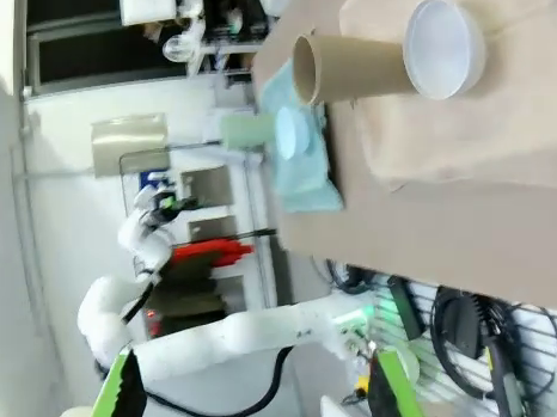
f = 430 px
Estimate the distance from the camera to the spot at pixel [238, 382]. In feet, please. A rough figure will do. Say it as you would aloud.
Fourteen feet.
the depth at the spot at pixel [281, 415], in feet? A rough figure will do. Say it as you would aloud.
Fourteen feet.
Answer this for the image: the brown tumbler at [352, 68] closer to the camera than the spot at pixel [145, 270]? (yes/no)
Yes.
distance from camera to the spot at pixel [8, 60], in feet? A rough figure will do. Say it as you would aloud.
Twelve feet.
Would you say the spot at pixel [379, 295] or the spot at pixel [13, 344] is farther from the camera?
The spot at pixel [13, 344].
